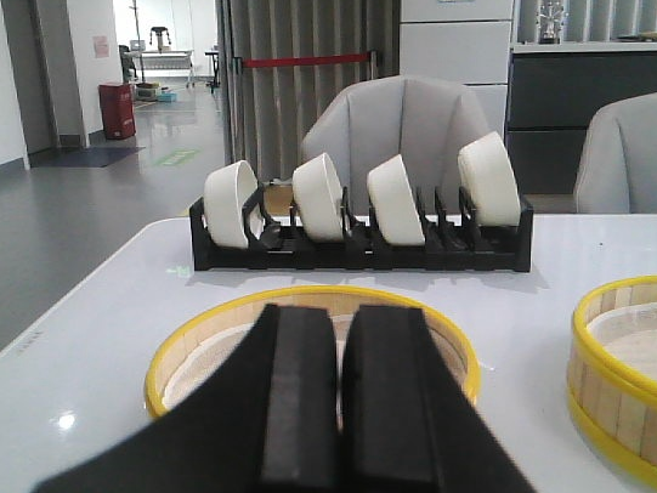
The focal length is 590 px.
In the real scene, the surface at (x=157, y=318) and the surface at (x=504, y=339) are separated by 0.343m, point to point.
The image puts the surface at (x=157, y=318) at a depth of 0.616m.
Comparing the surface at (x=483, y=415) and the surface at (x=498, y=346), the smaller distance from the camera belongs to the surface at (x=483, y=415).
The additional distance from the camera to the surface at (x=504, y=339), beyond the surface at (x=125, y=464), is 0.486m.
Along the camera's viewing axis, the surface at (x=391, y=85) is 1.586m out.
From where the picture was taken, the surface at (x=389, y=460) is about 0.075m away.
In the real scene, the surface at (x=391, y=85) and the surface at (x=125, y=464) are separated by 1.596m, point to point.
